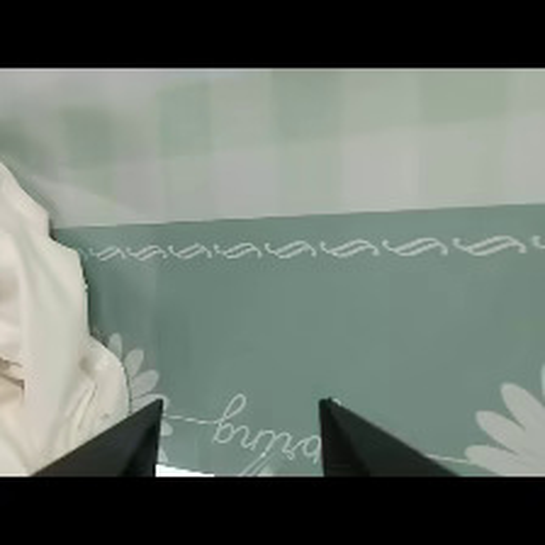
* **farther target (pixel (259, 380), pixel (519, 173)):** pixel (259, 380)
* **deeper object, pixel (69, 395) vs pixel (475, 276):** pixel (69, 395)
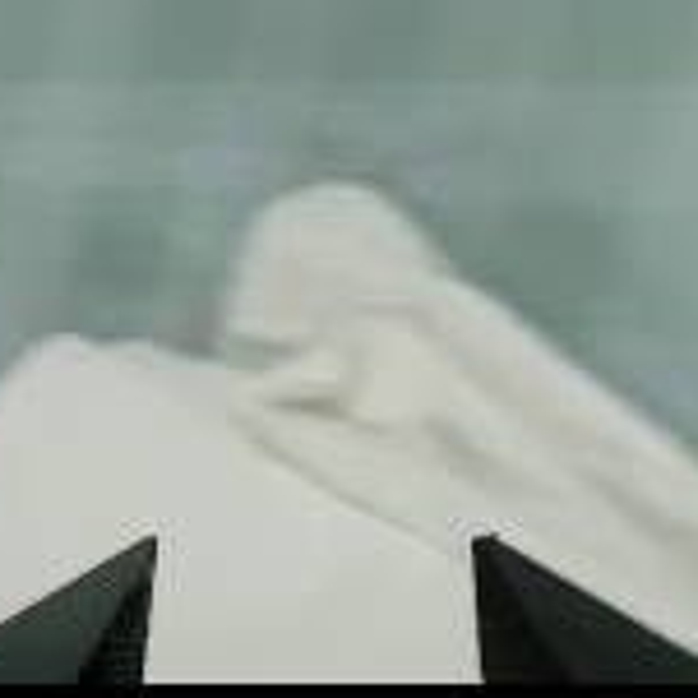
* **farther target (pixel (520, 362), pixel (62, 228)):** pixel (62, 228)
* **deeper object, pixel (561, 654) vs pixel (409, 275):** pixel (409, 275)
